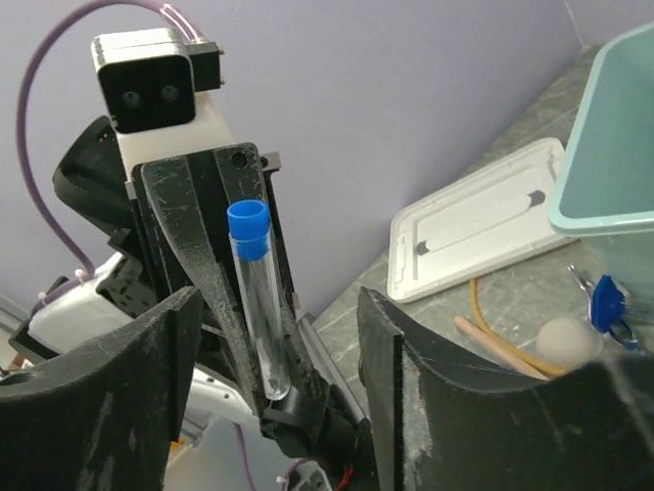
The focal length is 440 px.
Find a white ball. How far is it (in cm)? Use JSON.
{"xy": [567, 340], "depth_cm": 45.0}
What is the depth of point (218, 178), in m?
0.213
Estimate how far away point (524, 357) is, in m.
0.481
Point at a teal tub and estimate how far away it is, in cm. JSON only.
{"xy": [637, 199], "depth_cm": 47.7}
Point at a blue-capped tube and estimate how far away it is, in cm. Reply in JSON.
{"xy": [248, 212], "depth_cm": 13.8}
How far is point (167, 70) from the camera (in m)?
0.203
